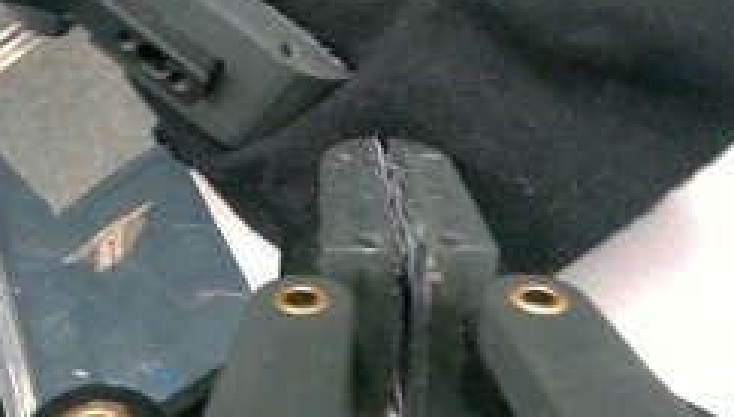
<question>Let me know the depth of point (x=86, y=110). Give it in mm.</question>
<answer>around 168 millimetres</answer>
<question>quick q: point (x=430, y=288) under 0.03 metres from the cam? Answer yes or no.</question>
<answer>no</answer>
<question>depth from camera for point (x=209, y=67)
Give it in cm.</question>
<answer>around 9 centimetres</answer>
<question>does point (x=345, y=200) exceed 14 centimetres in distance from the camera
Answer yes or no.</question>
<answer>no</answer>
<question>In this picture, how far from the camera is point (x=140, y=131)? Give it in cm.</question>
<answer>around 16 centimetres</answer>
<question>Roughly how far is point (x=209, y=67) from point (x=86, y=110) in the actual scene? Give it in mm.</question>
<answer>around 95 millimetres</answer>
